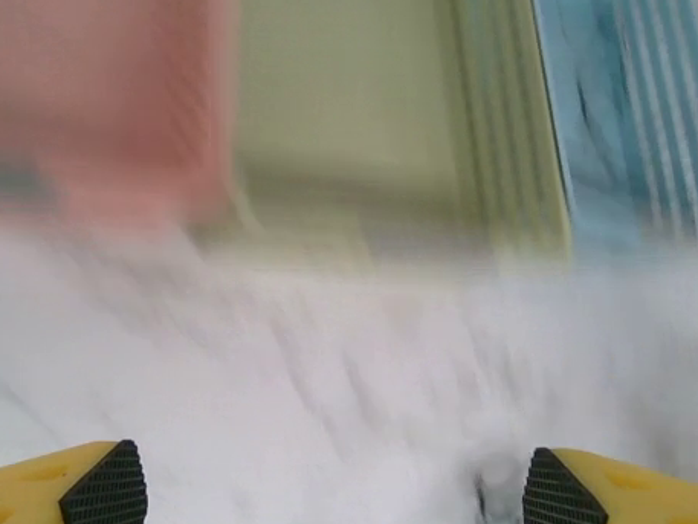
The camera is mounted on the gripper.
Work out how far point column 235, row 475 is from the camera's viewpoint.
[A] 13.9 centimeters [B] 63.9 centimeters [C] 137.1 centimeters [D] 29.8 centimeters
[D]
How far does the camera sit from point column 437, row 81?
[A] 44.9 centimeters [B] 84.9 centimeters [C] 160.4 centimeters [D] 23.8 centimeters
[A]
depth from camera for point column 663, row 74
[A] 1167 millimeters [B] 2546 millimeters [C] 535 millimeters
[C]
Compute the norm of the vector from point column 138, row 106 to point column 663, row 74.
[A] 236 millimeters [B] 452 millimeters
[B]
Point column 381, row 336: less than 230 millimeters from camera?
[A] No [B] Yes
[A]
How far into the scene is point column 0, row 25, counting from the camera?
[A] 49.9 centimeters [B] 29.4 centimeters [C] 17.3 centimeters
[B]
